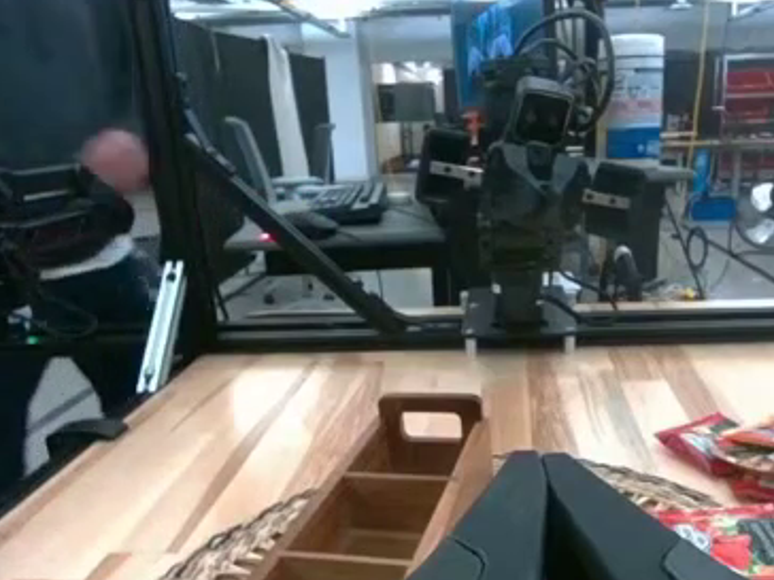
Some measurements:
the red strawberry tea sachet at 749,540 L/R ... Right.
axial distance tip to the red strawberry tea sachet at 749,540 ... 236 millimeters.
